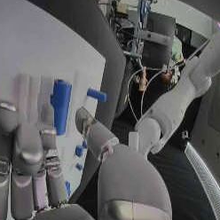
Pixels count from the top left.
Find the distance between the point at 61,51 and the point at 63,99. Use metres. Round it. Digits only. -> 0.06
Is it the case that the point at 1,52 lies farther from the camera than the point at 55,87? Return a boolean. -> false
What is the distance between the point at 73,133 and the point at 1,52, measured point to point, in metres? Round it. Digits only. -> 0.19
